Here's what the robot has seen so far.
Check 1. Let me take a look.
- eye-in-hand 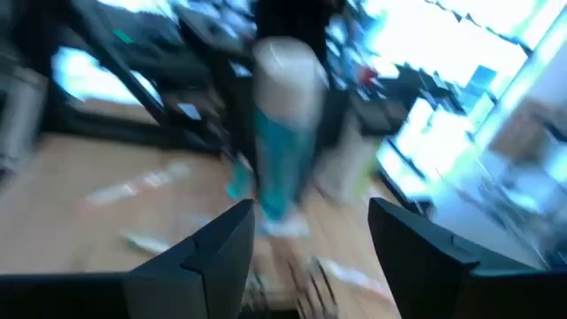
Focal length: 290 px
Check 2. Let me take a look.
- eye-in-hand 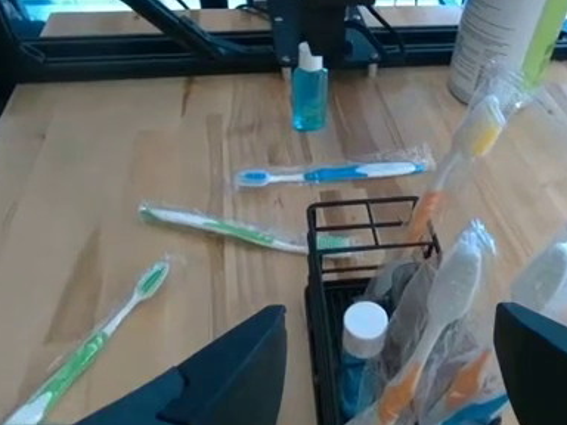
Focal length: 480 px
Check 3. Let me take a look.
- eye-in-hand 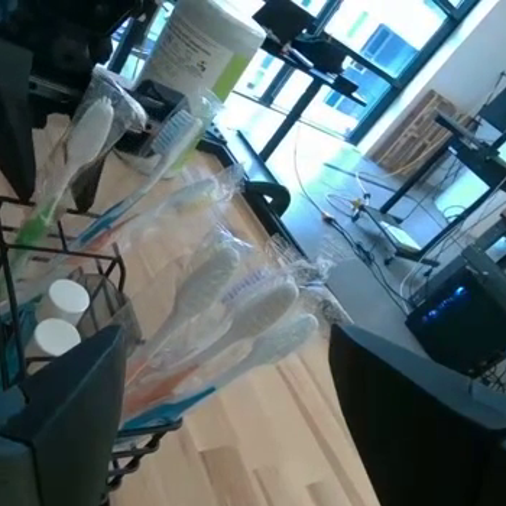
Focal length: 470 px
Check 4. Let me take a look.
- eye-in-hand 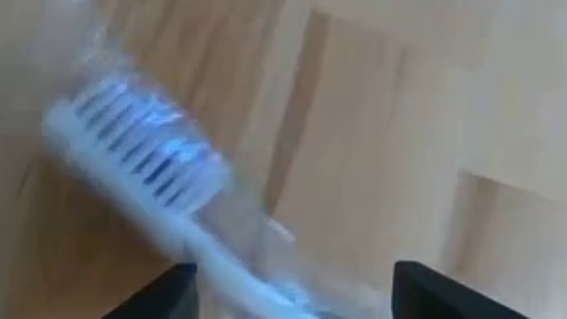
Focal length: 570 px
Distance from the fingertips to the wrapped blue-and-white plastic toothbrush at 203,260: 0.8 in.
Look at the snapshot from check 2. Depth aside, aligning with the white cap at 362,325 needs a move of 0.2 in to the left and 2.8 in down.
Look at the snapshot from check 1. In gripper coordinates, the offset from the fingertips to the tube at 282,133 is 0.5 in to the left, 1.0 in up and 0.7 in forward.
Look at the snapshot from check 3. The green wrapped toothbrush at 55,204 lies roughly 6.0 in from the fingertips.
